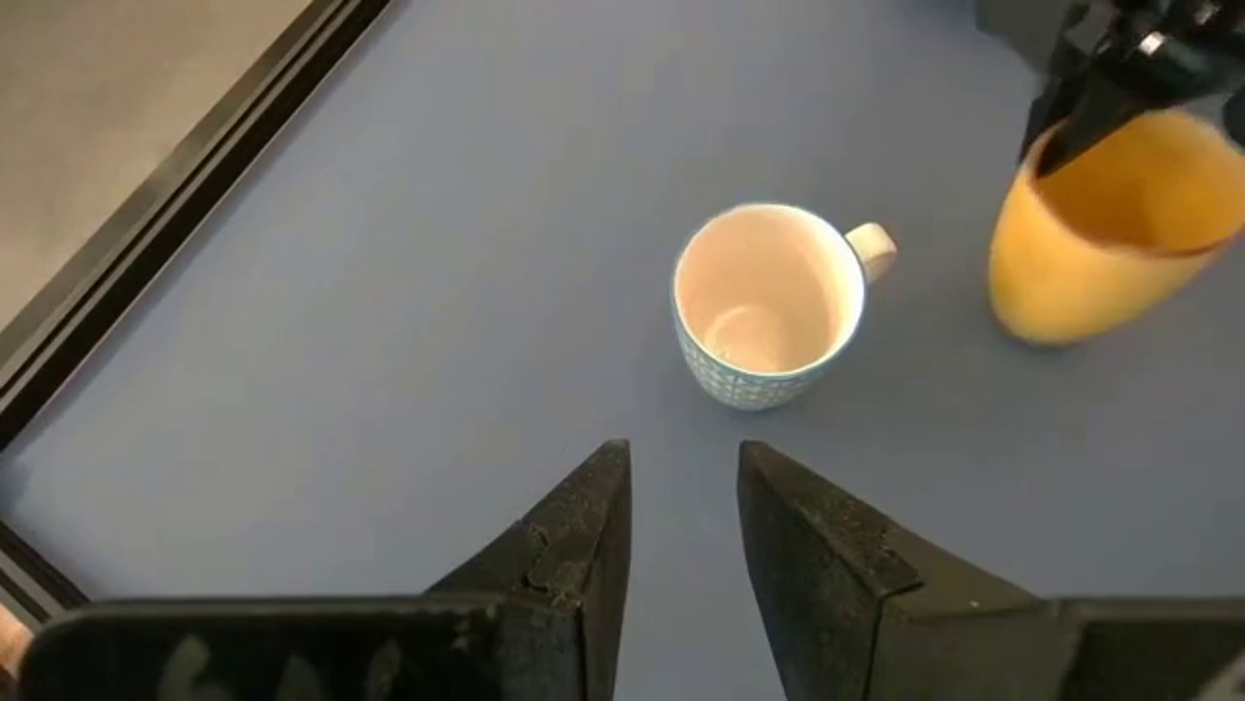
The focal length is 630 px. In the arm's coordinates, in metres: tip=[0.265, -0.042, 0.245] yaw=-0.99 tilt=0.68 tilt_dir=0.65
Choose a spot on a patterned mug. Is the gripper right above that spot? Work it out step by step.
Patterned mug: pixel (769, 308)
Spot straight below the gripper: (673, 540)
Offset right in the image: about 0.058 m
Offset up in the image: about 0.126 m
Image right, in the arm's axes = (cos(yaw), sin(yaw)) = (cos(-0.99), sin(-0.99)) = (0.549, -0.836)
Image up, in the arm's axes = (-sin(yaw), cos(yaw)) = (0.836, 0.549)
Move = offset right * image right + offset up * image up = 0.058 * (0.549, -0.836) + 0.126 * (0.836, 0.549) = (0.137, 0.021) m
Goal = tip + move = (0.265, -0.042) + (0.137, 0.021) = (0.402, -0.021) m
Length of the move = sqrt(0.137^2 + 0.021^2) = 0.139 m
Lined up (within 0.02 m)? 0.139 >= 0.02, so no
